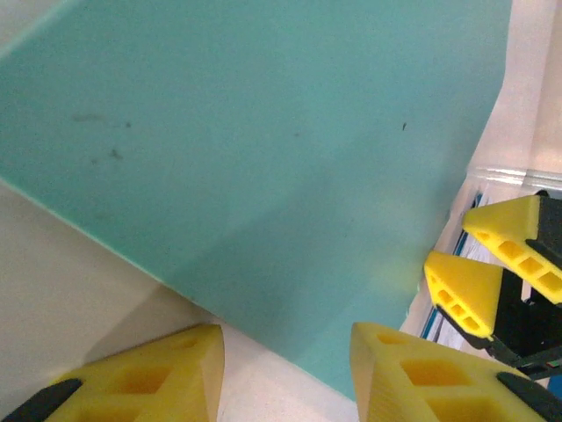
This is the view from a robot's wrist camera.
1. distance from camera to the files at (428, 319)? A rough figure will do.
0.30 metres
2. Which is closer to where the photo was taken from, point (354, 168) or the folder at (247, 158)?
the folder at (247, 158)
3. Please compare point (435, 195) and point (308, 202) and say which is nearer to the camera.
point (308, 202)
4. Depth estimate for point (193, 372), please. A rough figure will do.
0.07 metres
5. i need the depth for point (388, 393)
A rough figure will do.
0.06 metres
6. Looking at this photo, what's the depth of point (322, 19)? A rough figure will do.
0.09 metres
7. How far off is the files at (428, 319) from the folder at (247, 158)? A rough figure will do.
0.28 metres
